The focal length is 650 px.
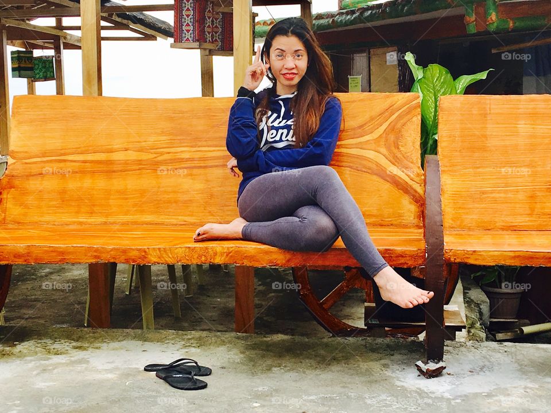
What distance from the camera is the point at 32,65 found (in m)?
8.72

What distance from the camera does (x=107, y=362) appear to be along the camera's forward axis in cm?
238

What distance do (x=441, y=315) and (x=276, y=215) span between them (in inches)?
26.9

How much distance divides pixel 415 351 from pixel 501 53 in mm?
5392

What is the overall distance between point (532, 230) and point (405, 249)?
0.76 meters

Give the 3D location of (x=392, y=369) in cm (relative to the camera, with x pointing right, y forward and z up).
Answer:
(41, 230, -57)

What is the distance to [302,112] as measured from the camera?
2.57 m

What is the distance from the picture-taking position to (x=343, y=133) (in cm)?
283

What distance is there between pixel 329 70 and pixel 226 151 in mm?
583

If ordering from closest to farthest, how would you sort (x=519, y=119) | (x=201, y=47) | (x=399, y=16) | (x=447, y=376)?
(x=447, y=376) < (x=519, y=119) < (x=201, y=47) < (x=399, y=16)

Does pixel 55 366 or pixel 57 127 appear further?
pixel 57 127

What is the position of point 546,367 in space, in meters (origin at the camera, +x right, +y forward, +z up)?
(0.95, 2.30, -0.57)

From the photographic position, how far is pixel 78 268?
19.0ft

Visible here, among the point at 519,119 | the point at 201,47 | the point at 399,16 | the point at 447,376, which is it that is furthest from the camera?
the point at 399,16

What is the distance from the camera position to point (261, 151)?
2566 millimetres

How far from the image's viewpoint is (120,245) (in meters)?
2.33

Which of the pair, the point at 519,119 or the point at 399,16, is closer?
the point at 519,119

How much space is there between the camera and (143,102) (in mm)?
2996

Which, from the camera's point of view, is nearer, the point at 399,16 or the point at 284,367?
the point at 284,367

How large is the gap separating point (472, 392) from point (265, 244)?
33.1 inches

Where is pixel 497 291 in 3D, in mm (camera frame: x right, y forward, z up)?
(1348, 3975, -518)

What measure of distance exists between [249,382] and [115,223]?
1.10 meters

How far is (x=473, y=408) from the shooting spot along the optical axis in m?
1.96
